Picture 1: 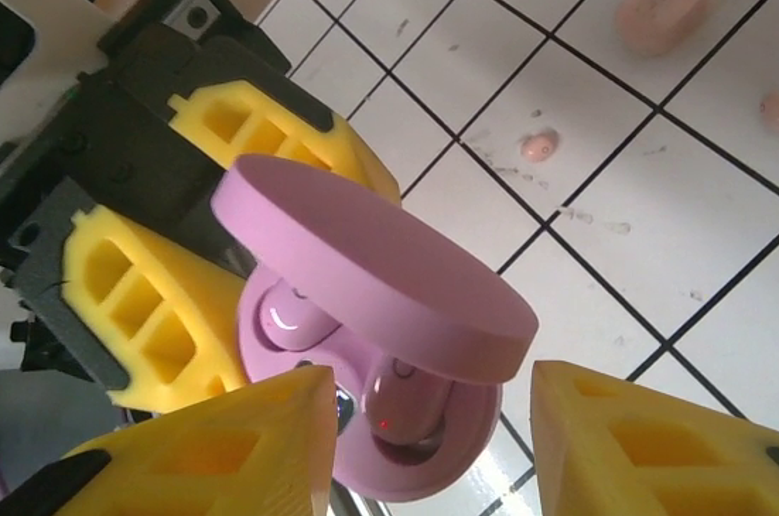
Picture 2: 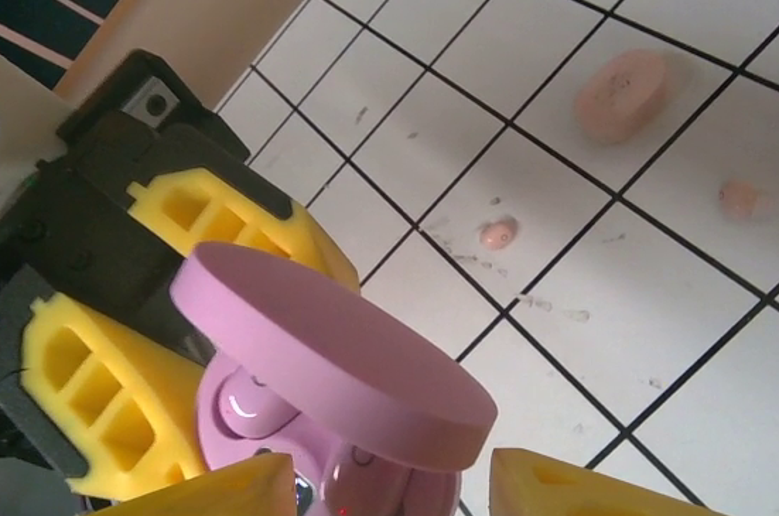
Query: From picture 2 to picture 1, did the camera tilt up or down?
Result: down
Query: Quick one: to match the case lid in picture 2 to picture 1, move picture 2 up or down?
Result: up
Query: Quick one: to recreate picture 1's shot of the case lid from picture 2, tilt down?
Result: yes
